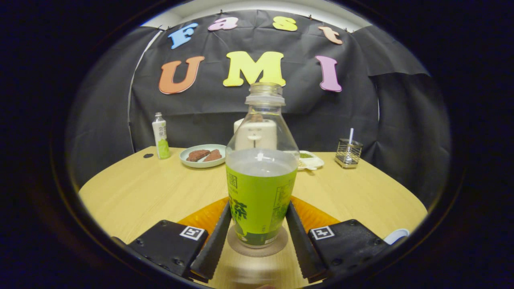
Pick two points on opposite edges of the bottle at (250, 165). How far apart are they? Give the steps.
True size ~ 5.9 cm
Edge pixels: (225, 165), (297, 165)
Size in pixels = 297 - 225 = 72 px
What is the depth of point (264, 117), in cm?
10.3
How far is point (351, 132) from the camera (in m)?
0.419
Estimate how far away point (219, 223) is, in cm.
8.6
